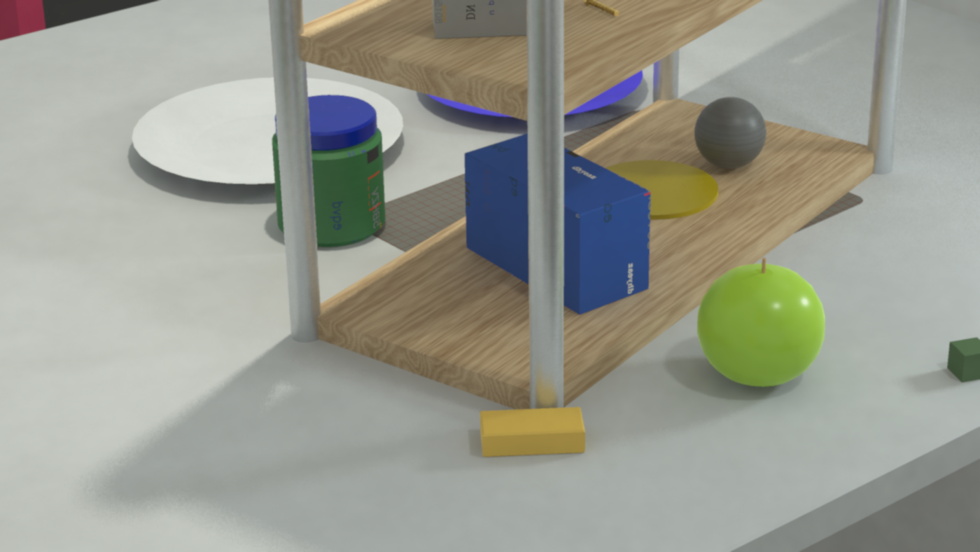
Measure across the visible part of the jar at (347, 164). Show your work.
Physical size ≈ 11.4 cm
Endpoints: (343, 95), (352, 244)
Apparent size = √((352 - 343)² + (244 - 95)²) = 149 px
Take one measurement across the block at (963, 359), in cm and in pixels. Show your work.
Physical size ≈ 2.8 cm
Endpoints: (963, 340), (963, 382)
Apparent size = 382 - 340 = 42 px
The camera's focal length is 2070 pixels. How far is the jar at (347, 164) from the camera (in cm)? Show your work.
Depth = focal length · physical size / apparent size = 2070 · 11.4 / 149 = 158.4 cm
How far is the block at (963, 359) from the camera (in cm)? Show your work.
Depth = focal length · physical size / apparent size = 2070 · 2.8 / 42 = 138.0 cm
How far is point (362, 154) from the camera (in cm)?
154.5
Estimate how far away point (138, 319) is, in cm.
147.7
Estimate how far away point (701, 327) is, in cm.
136.3
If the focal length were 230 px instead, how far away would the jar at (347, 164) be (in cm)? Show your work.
Depth = focal length · physical size / apparent size = 230 · 11.4 / 149 = 17.6 cm
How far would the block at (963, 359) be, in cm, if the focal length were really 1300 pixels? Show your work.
Depth = focal length · physical size / apparent size = 1300 · 2.8 / 42 = 86.7 cm
